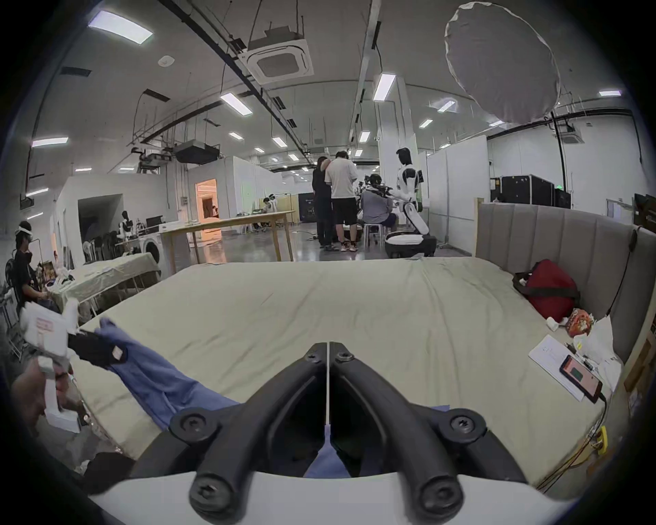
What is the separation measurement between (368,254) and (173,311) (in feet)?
9.050

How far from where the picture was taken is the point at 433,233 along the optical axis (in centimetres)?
353.7

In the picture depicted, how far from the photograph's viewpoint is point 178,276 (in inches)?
41.57

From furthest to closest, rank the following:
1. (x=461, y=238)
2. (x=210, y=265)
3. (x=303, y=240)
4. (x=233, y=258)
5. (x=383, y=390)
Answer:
(x=303, y=240), (x=233, y=258), (x=461, y=238), (x=210, y=265), (x=383, y=390)

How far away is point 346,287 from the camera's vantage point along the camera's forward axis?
761mm

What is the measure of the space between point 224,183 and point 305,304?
7453 mm

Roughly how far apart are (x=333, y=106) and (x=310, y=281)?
797.9cm

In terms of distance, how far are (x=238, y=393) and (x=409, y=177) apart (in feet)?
8.493

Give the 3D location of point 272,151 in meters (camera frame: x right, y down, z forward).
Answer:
(-2.449, -4.942, 7.473)

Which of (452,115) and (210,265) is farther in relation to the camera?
(452,115)

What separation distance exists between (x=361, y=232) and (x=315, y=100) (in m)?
5.916

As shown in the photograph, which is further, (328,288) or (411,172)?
(411,172)

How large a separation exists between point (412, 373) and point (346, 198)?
281.9cm

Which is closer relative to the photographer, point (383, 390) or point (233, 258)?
point (383, 390)

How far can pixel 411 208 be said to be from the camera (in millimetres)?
2408

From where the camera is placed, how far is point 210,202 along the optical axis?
22.112ft

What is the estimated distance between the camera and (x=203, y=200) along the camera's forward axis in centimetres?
670.0

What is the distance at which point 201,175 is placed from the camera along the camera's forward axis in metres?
6.166

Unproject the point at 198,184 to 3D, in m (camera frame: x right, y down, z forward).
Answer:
(-5.270, -3.172, 6.334)

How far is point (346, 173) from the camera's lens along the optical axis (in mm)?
2746

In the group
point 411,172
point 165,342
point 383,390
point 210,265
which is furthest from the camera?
point 411,172

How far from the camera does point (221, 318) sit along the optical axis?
566 millimetres

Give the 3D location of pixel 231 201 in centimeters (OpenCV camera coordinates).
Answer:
(-361.1, -230.6, 645.3)
